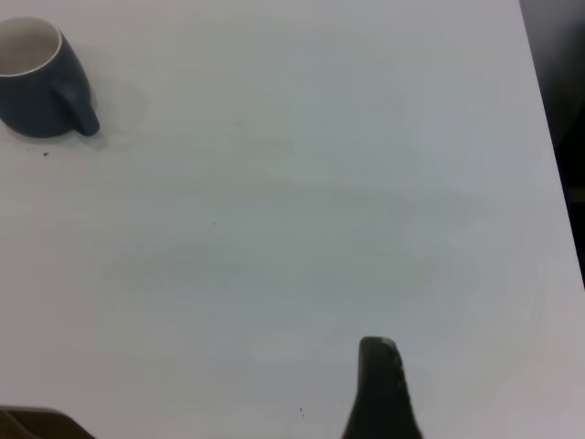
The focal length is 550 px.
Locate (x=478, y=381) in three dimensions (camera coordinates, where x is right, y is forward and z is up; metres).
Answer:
(0.157, 0.460, -0.130)

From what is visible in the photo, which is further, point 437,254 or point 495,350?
point 437,254

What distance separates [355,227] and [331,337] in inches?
4.32

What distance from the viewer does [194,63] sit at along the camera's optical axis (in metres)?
0.62

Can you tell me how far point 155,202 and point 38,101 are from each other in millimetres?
137

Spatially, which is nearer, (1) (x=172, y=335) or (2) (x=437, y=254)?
(1) (x=172, y=335)

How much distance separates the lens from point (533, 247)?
0.52 metres

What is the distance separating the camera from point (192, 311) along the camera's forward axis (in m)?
0.48

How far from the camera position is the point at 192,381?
0.46m

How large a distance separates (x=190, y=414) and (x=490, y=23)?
0.54 meters

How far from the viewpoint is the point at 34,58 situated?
1.732ft

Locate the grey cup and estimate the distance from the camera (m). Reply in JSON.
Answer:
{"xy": [41, 79], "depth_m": 0.493}

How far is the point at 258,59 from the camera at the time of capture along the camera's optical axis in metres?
0.62

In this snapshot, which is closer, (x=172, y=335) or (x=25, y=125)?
(x=172, y=335)

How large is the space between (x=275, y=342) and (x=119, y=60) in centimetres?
36.1

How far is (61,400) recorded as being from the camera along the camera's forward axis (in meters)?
0.45

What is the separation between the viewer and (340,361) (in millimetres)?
465

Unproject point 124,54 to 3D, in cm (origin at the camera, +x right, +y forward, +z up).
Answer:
(-18.1, 62.2, 18.9)
